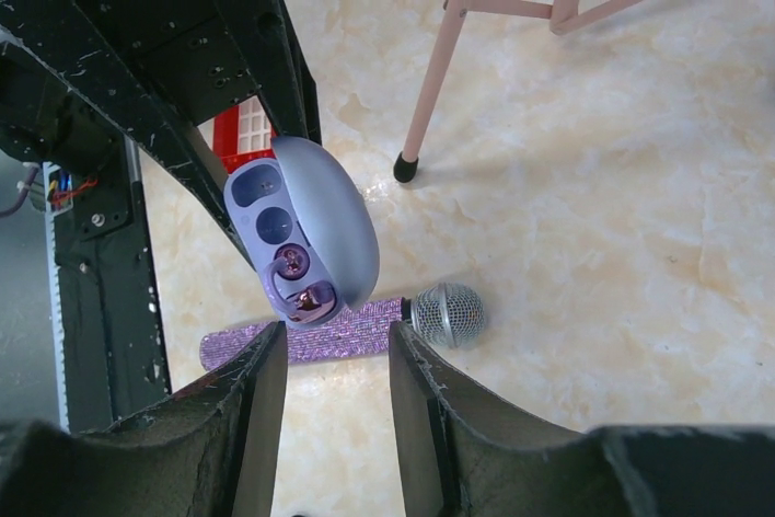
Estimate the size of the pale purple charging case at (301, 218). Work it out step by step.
Real size ≈ 5.6 cm
Opposite edges: (273, 159), (343, 307)
Size in pixels = √((343 − 273)² + (307 − 159)²) = 164 px
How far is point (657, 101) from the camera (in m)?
0.375
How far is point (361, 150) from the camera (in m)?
0.444
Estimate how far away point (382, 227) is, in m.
0.422
